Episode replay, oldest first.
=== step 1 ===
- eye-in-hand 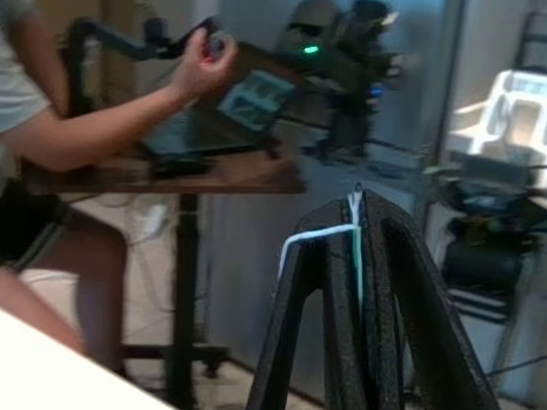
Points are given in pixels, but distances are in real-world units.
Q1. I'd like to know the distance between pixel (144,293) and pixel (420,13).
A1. approx. 1.26 meters

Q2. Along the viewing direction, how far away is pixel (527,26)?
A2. approx. 1.41 meters

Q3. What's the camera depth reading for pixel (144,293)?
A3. approx. 2.40 meters

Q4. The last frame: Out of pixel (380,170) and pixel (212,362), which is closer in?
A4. pixel (380,170)

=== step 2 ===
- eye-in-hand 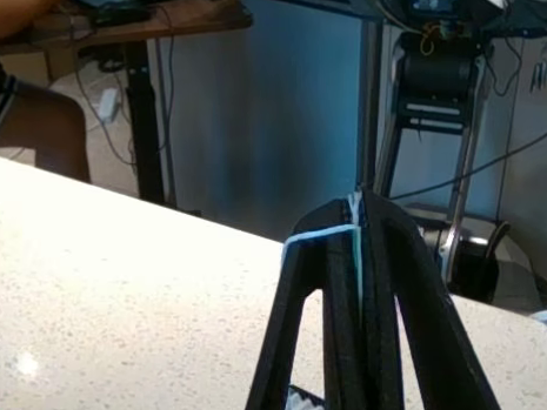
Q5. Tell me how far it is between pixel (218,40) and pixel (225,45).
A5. approx. 0.02 meters

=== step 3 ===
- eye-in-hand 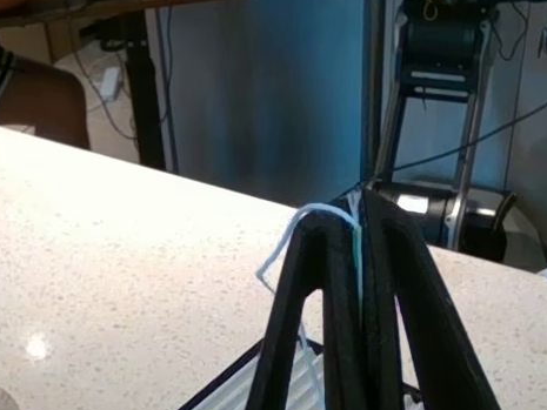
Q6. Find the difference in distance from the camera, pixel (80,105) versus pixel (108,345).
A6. approx. 1.24 meters

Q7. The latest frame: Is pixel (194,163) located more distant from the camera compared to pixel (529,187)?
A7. yes

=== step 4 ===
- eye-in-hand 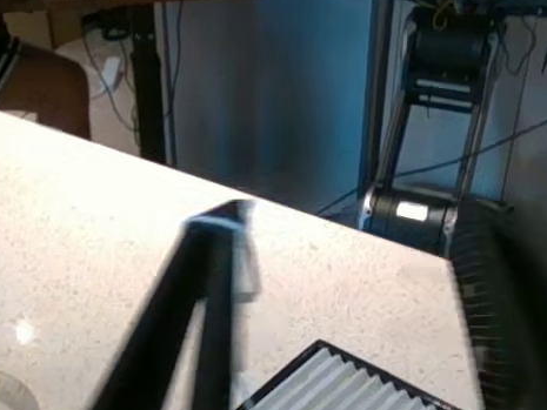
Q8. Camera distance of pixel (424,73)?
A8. approx. 1.36 meters

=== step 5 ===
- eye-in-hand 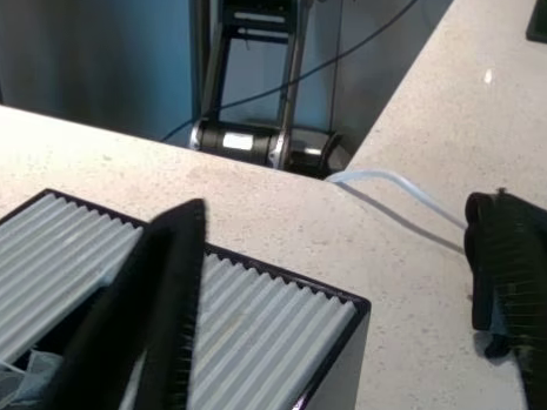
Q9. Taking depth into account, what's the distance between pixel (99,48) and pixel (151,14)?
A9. approx. 0.19 meters

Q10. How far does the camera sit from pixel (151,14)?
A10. approx. 1.82 meters

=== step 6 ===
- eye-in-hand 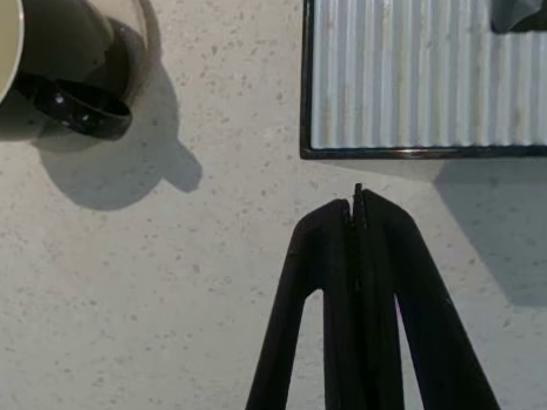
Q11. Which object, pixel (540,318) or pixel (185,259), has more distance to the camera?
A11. pixel (185,259)

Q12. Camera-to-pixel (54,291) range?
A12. approx. 0.45 meters

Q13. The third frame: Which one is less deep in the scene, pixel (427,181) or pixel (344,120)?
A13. pixel (427,181)

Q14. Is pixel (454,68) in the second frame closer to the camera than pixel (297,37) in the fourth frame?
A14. yes

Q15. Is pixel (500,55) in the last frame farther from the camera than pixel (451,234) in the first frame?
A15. no

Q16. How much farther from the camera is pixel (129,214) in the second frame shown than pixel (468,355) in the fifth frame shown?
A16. 0.25 meters

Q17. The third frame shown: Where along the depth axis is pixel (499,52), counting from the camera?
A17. approx. 1.49 meters

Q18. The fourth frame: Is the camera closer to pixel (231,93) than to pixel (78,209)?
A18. no

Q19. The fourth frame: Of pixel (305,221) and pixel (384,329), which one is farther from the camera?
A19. pixel (305,221)

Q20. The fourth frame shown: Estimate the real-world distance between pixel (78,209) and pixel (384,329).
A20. approx. 0.28 meters

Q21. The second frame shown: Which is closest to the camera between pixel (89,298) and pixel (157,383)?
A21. pixel (157,383)

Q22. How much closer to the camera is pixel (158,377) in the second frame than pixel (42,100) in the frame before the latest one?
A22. 1.57 meters

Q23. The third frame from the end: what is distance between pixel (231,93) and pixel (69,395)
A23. approx. 1.60 meters

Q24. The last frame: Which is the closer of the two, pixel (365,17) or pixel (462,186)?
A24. pixel (365,17)

